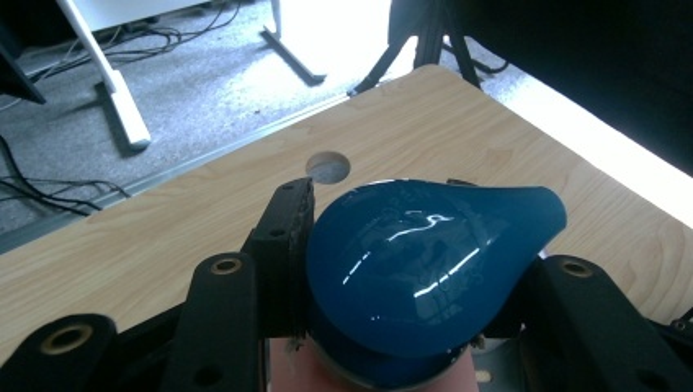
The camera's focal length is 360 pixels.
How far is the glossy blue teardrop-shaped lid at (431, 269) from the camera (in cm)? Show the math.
Actual size ≈ 4.6 cm
Edge pixels: (308, 262), (520, 275)
Apparent size = √((520 - 308)² + (275 - 262)²) = 212 px
Depth = focal length × actual size / apparent size = 360 × 4.6 / 212 = 7.8 cm
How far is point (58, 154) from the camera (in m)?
1.239
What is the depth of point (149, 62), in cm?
158.4
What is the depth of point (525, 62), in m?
1.294
